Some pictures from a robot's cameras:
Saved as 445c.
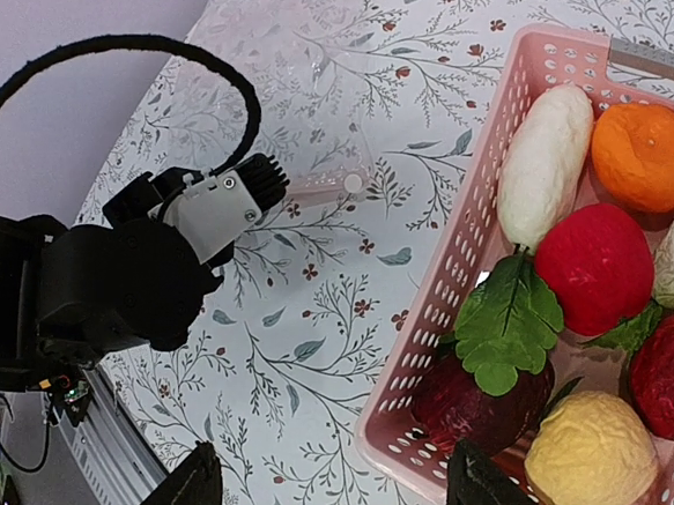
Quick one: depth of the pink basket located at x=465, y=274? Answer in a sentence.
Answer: Measured from the camera, the pink basket located at x=465, y=274 is 246 millimetres away.
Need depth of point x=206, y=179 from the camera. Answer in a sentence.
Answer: The distance between the lens and point x=206, y=179 is 235 millimetres.
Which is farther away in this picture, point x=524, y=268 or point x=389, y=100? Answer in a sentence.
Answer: Seen from the camera, of point x=524, y=268 and point x=389, y=100 the further one is point x=389, y=100.
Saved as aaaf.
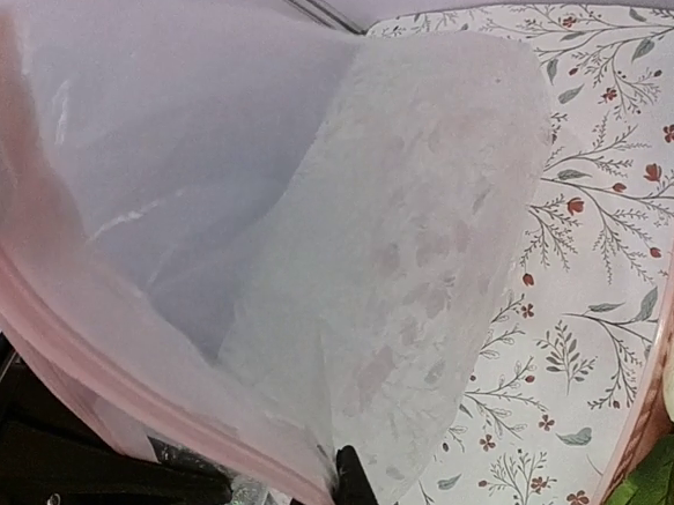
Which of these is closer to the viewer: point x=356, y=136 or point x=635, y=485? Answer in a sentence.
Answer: Between point x=356, y=136 and point x=635, y=485, the one more in the foreground is point x=635, y=485.
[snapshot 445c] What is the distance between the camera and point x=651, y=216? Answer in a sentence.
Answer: The distance between the lens and point x=651, y=216 is 220 millimetres.
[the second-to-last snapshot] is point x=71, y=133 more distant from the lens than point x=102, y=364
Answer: yes
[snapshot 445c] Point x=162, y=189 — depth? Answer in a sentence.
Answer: The distance from the camera to point x=162, y=189 is 261 millimetres.
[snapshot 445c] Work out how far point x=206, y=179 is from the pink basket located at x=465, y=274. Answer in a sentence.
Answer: Point x=206, y=179 and the pink basket located at x=465, y=274 sit about 175 millimetres from each other.
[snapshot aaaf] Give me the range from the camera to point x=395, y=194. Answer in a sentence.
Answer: In camera coordinates, point x=395, y=194 has a depth of 451 millimetres.
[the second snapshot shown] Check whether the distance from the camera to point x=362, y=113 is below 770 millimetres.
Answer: yes
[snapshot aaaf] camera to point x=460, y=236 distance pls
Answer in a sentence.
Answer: Relative to the camera, point x=460, y=236 sits at a depth of 371 millimetres.
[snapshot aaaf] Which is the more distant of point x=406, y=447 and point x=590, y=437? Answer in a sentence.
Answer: Depth comparison of point x=406, y=447 and point x=590, y=437: the farther is point x=406, y=447.
